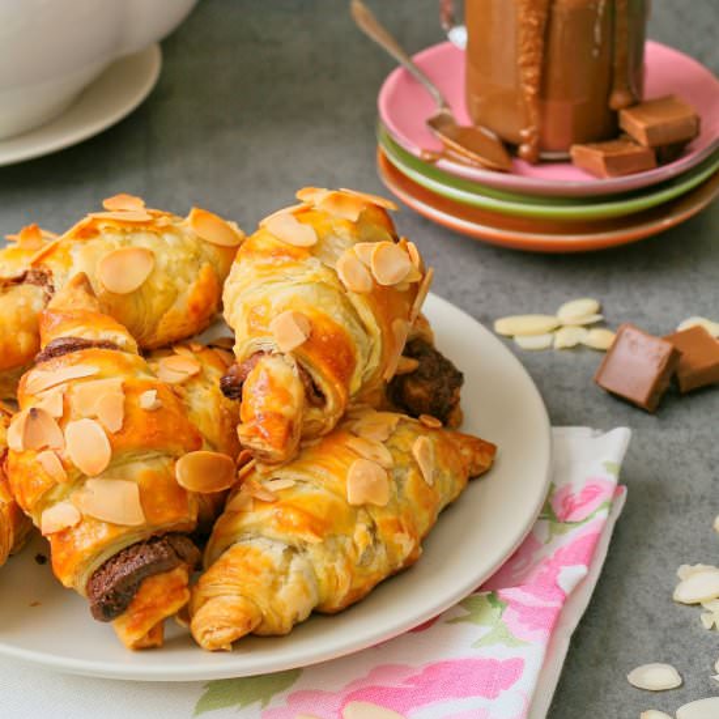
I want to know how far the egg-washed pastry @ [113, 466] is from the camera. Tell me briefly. It's about 57.3 cm away.
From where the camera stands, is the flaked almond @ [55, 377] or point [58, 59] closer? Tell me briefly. The flaked almond @ [55, 377] is closer to the camera.
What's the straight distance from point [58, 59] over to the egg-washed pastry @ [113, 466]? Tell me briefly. Just about 31.6 cm.
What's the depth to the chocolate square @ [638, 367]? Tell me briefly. I'd estimate 72.0 cm.
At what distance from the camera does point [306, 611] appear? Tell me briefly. 57.6 cm.
